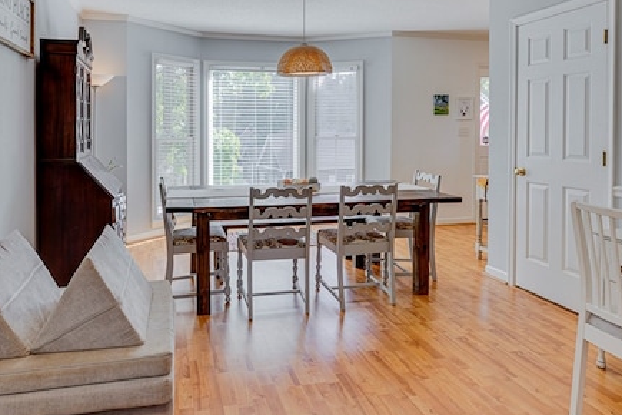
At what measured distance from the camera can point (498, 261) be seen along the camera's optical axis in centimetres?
476

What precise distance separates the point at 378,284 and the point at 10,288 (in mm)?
2791

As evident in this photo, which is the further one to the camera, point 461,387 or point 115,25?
point 115,25

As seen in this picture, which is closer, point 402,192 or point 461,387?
point 461,387

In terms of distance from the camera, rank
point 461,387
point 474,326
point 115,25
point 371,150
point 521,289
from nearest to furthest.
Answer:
point 461,387 < point 474,326 < point 521,289 < point 115,25 < point 371,150

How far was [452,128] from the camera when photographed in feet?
24.2

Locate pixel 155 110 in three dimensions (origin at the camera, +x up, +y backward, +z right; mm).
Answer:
(1122, -6633, -1801)

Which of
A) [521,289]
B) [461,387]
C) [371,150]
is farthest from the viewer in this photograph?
[371,150]

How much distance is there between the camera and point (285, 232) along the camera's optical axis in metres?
3.83

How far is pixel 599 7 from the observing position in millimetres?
3530

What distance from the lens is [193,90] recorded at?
7154 mm

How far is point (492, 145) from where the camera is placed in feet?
15.7

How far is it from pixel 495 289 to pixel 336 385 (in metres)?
2.13

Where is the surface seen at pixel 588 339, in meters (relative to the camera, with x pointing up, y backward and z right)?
(-0.56, -2.39, 1.18)

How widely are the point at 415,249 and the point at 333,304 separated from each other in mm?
762

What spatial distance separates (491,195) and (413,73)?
2.83 metres

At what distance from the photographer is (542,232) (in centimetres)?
416

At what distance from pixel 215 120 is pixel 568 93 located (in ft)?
15.1

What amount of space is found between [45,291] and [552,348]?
8.79 ft

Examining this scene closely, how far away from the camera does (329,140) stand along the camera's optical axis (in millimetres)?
7573

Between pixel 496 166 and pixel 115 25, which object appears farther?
pixel 115 25

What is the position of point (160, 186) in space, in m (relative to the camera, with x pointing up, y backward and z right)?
(0.16, -4.29, -1.12)

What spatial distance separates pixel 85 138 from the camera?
425cm
